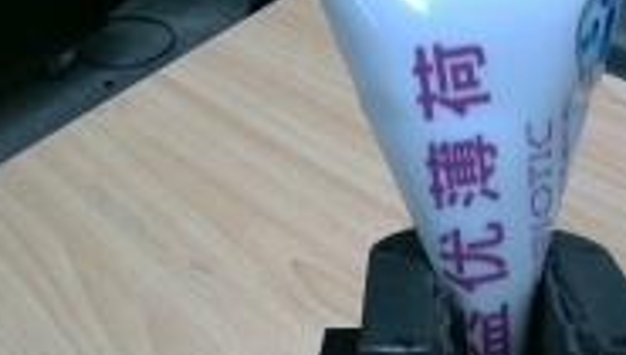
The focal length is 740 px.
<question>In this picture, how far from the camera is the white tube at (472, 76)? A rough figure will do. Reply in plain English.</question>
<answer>The depth of the white tube at (472, 76) is 3 inches.</answer>
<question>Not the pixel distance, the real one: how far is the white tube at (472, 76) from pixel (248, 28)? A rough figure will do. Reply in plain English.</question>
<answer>The white tube at (472, 76) and pixel (248, 28) sit about 15 inches from each other.</answer>
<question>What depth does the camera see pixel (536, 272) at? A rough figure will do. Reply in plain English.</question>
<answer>From the viewpoint of this photo, pixel (536, 272) is 3 inches away.</answer>
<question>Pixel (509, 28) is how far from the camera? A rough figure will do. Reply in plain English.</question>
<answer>The distance from the camera to pixel (509, 28) is 3 inches.</answer>
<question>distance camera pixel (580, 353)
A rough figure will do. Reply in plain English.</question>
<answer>Pixel (580, 353) sits 3 inches from the camera.</answer>
